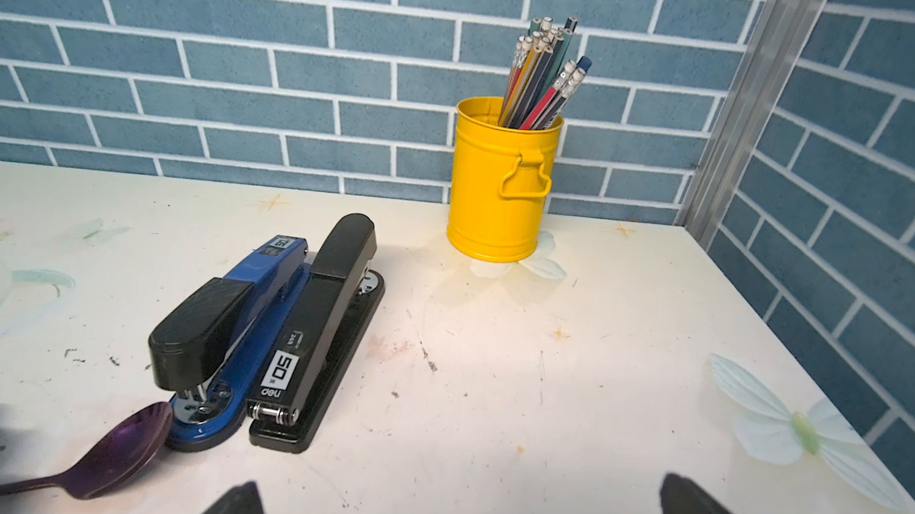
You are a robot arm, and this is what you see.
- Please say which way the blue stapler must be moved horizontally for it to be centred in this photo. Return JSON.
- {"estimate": "right"}
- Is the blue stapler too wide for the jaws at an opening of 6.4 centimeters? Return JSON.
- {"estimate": true}
